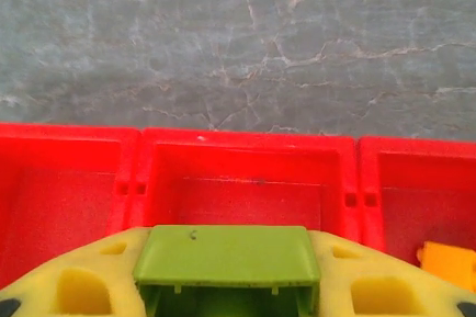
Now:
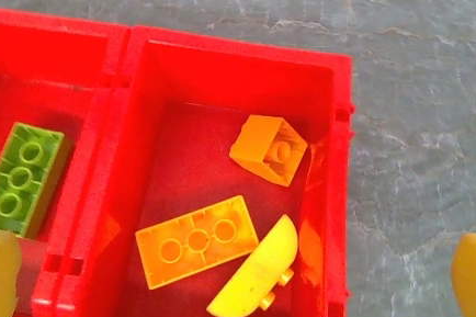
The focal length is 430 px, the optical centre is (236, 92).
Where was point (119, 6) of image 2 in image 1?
[275, 90]
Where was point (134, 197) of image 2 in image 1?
hidden
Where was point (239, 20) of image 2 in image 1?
[399, 92]
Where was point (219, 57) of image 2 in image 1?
[446, 160]
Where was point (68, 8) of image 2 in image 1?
[226, 97]
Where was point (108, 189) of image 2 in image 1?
hidden
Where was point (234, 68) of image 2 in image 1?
[454, 166]
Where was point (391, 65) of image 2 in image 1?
out of view
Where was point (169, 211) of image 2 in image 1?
hidden
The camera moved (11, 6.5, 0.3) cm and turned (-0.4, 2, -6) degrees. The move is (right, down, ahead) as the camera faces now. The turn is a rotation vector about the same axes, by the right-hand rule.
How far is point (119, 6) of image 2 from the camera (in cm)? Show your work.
In image 1: (275, 90)
Lens distortion: small
Corrected for the turn = (275, 90) rotated by (0.4, -2, 6) degrees = (260, 90)
Disparity in x = 260 - 119 = 141 px
Pixels from centre = 260 - 236 = 24 px
Depth = (focal length × move right - pixels from centre × move ahead) / disparity = (430 × 11 - 24 × 0.3) / 141 = (4730 - 7.2) / 141 = 4722.8 / 141 = 33.5 cm
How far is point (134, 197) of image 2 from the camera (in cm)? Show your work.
In image 1: hidden, so can't triangulate
Depth ≈ 24.2 cm
